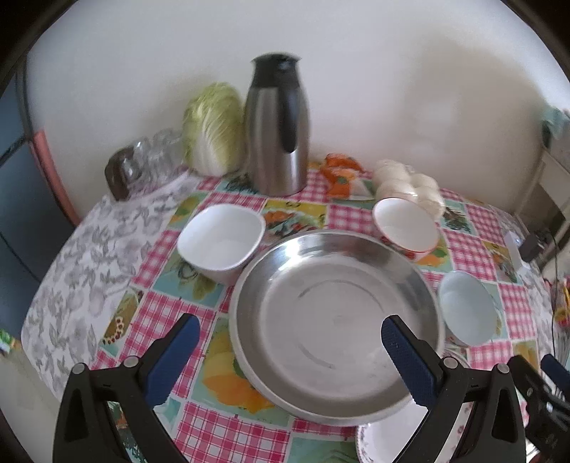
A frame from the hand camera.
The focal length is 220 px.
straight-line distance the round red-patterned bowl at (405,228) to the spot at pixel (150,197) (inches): 20.7
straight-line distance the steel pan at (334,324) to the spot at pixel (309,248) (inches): 4.1
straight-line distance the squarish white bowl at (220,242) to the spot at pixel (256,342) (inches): 7.2
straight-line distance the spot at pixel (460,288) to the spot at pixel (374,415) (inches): 8.8
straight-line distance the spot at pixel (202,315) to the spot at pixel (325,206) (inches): 11.2
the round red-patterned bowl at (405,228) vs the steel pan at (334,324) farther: round red-patterned bowl
